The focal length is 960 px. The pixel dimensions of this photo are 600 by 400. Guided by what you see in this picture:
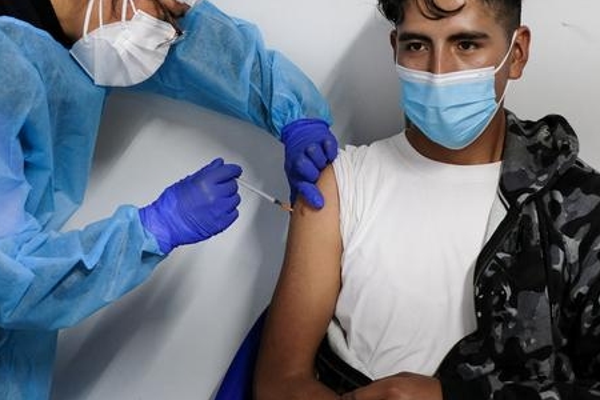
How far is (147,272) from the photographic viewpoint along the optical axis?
1574mm

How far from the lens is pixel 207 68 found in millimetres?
1804

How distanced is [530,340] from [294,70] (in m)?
0.67

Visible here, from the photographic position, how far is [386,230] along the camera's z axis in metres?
1.63

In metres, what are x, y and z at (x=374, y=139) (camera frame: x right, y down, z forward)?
(0.15, -0.12, 1.95)

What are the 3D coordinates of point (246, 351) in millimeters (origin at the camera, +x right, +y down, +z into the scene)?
(-98, 274, 1765)

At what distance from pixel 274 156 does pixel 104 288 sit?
0.58 meters

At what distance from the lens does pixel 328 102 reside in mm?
1939

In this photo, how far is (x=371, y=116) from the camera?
194 cm

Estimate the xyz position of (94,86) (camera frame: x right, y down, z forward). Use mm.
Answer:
(-366, -203, 1705)

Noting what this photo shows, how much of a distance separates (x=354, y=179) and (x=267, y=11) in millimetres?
449

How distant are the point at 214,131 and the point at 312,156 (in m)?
0.40

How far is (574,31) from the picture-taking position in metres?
1.84

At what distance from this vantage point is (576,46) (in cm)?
184

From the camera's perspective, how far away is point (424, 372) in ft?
5.23

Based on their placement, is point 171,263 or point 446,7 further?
point 171,263

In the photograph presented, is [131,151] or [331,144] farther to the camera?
[131,151]

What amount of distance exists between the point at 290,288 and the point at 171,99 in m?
0.57

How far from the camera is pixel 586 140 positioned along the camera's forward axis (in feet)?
6.19

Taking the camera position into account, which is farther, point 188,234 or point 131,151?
point 131,151

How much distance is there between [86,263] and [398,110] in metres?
0.75
